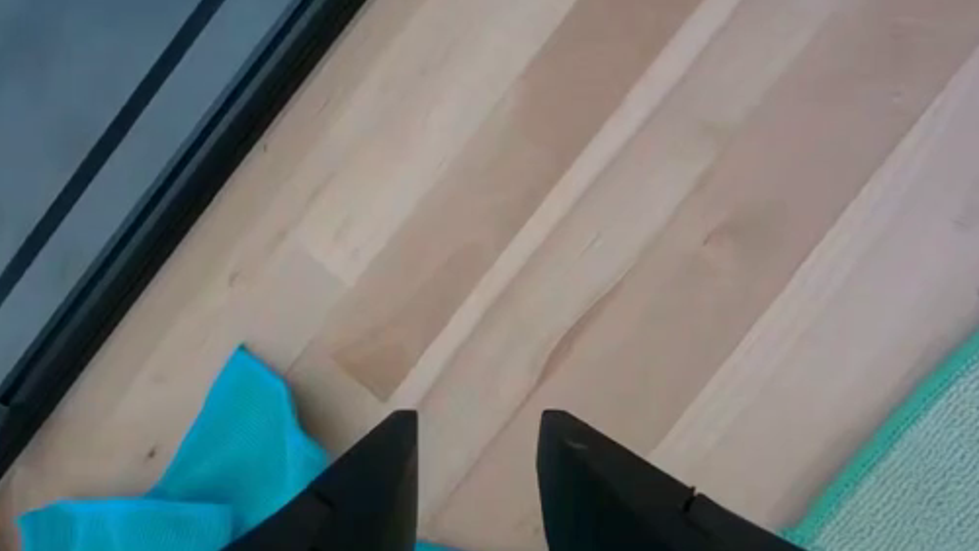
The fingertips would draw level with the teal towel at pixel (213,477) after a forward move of 14.3 centimetres.
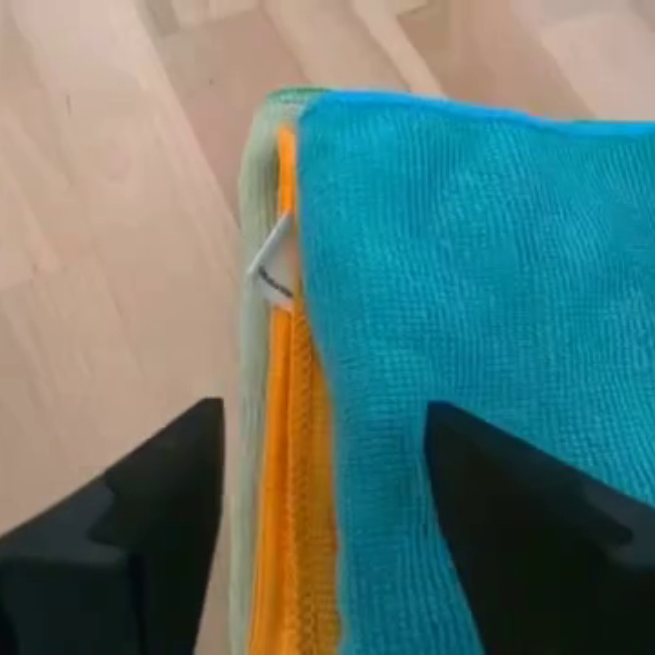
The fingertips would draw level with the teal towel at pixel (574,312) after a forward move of 2.8 centimetres.
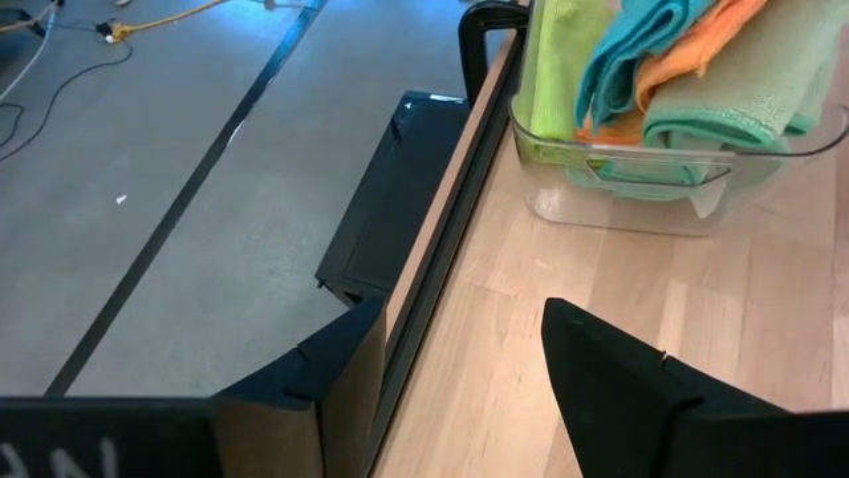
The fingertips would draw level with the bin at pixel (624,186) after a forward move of 19.6 centimetres.
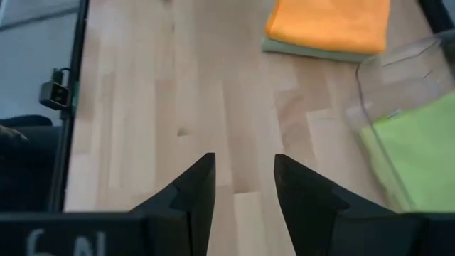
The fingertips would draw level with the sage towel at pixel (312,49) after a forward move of 34.7 centimetres.
